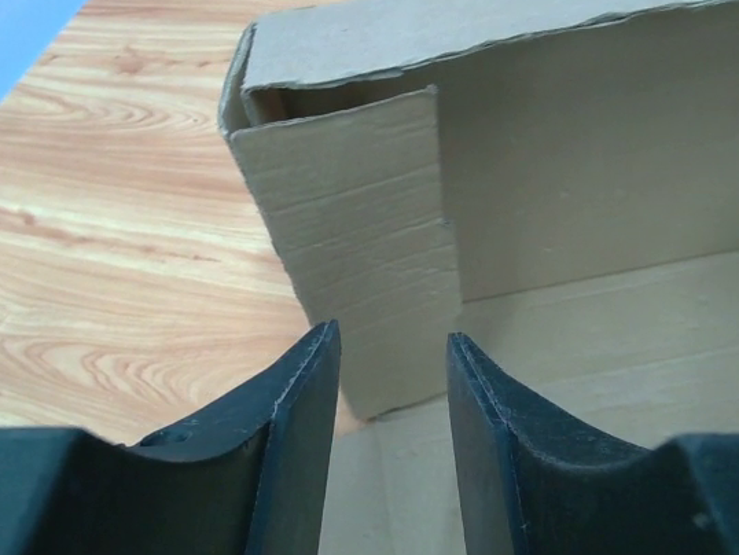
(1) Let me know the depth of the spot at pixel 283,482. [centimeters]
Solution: 8.4 centimeters
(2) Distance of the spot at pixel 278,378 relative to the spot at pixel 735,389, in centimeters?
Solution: 25.8 centimeters
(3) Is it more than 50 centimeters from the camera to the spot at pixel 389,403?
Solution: no
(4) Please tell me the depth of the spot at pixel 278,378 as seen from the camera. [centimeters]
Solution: 10.7 centimeters
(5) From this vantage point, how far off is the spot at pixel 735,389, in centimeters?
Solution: 26.1 centimeters
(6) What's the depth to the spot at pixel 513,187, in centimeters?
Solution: 24.1 centimeters
